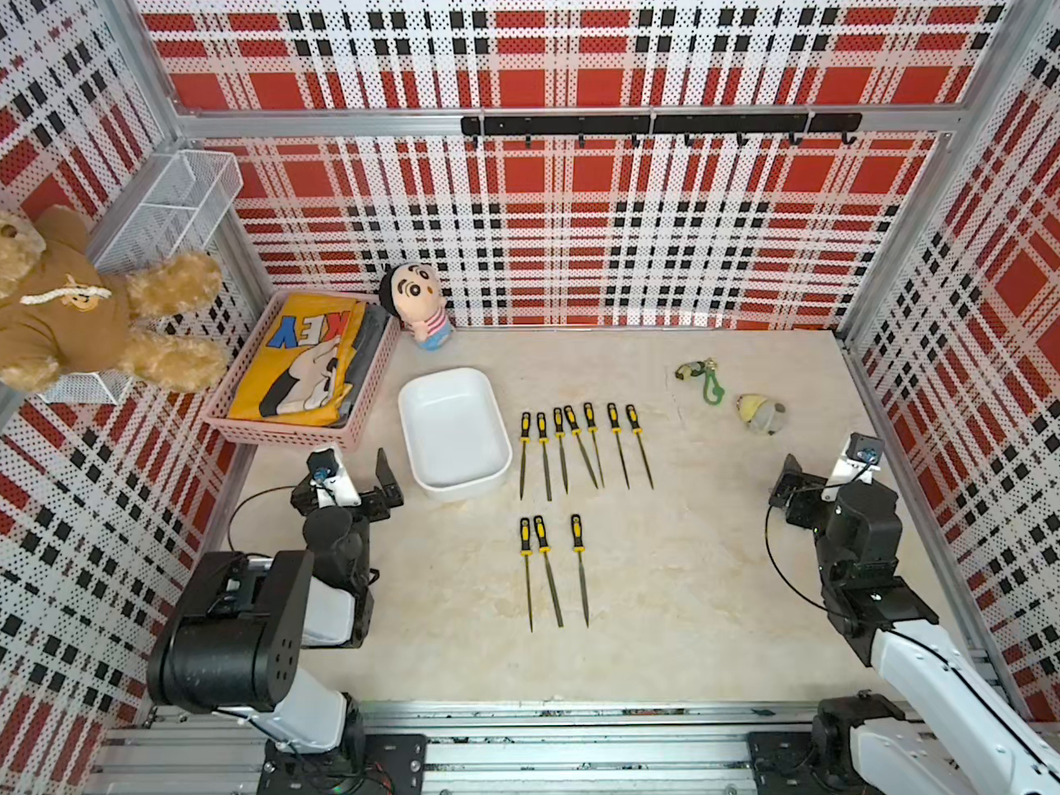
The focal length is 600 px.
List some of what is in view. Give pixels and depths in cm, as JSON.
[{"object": "black yellow file tool", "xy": [526, 424], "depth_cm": 108.1}, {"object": "brown teddy bear", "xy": [44, 309], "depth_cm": 55.9}, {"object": "green camouflage keychain toy", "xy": [701, 368], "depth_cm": 115.7}]
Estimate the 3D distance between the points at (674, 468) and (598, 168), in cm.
52.5
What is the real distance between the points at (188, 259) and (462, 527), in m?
0.545
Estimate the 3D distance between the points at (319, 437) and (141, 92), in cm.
56.6
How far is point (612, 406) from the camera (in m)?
1.112
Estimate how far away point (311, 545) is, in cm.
68.6
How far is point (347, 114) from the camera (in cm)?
92.5
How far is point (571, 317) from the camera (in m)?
1.294
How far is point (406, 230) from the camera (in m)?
1.105
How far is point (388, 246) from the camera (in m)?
1.141
